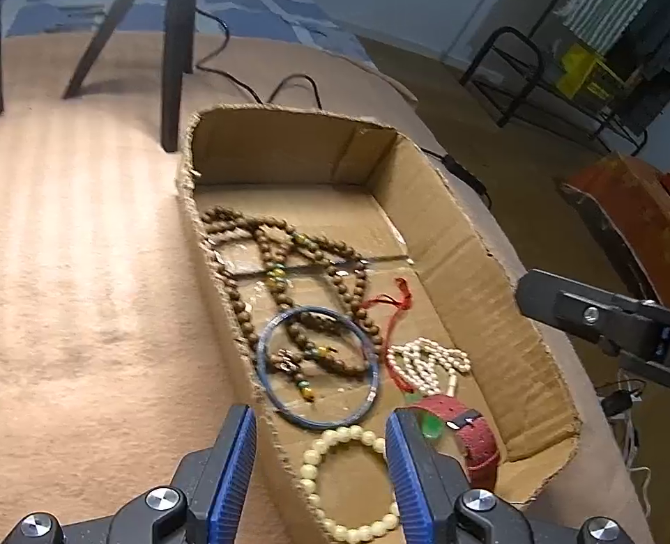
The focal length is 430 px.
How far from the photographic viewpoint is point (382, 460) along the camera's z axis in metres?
0.211

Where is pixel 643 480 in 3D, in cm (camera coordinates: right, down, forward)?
(79.4, 50.3, 78.3)

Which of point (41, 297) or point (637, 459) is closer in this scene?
point (41, 297)

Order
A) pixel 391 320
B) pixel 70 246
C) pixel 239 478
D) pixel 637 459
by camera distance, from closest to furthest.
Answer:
pixel 239 478
pixel 70 246
pixel 391 320
pixel 637 459

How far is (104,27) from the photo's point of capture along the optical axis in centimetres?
27.0

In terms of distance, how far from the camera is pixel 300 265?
270 millimetres

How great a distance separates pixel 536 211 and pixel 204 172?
4.233ft

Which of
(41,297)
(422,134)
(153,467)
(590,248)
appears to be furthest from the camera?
(590,248)

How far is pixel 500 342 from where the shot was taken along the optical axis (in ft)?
0.862

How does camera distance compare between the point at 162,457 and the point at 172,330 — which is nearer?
the point at 162,457

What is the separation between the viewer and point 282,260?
256 mm

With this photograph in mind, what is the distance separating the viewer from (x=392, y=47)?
5.881 ft

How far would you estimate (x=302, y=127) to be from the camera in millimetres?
286

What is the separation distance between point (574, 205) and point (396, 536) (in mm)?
1643

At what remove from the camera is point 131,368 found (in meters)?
0.193

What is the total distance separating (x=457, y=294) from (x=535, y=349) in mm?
68

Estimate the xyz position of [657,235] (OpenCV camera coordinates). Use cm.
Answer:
(113.5, -15.4, 119.7)

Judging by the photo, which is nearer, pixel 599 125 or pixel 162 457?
pixel 162 457

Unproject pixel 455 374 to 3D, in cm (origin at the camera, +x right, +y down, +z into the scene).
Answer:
(7.9, 6.5, 26.5)

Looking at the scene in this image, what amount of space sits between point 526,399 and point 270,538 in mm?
174

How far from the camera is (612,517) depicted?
0.259 m

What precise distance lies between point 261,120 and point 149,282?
125 millimetres

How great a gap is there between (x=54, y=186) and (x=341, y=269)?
0.204 metres
